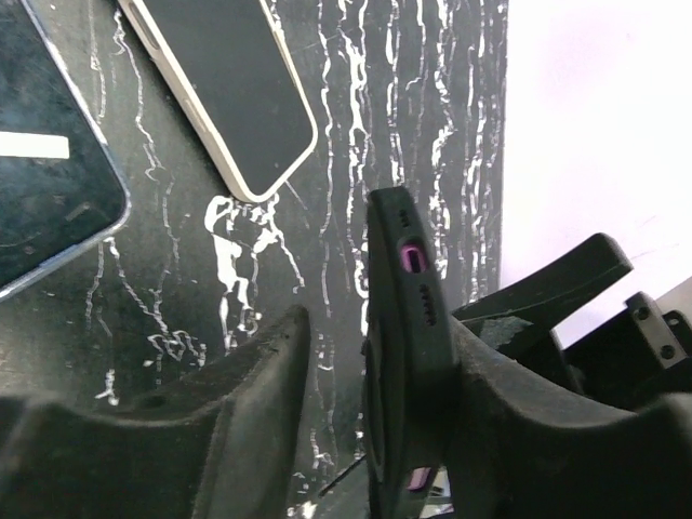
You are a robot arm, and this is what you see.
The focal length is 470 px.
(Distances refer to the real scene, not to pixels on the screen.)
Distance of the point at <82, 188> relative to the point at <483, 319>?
0.172 metres
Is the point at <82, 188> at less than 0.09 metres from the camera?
no
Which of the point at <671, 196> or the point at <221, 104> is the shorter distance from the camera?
the point at <221, 104>
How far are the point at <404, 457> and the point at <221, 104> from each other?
0.185 metres
